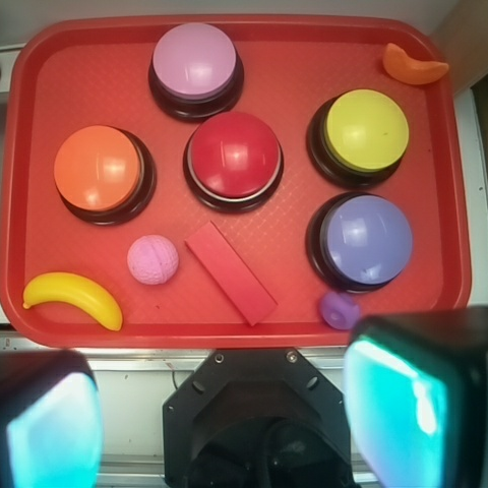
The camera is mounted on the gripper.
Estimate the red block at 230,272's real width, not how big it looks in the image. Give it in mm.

Around 29 mm, I'd say.

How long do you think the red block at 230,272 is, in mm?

About 93 mm, I think.

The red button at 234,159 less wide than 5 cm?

No.

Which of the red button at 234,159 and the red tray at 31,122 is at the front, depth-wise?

The red button is nearer the lens.

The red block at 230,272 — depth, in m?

Looks like 0.281 m.

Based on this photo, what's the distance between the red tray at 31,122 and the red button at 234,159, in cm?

Best guess: 20.0 cm.

